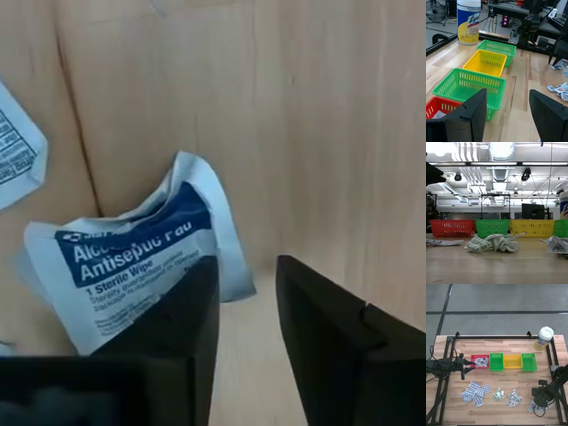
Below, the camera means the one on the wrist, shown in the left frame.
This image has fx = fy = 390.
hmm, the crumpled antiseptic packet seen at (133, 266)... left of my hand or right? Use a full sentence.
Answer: Horizontally, the crumpled antiseptic packet seen at (133, 266) is offset from the gripper to the left.
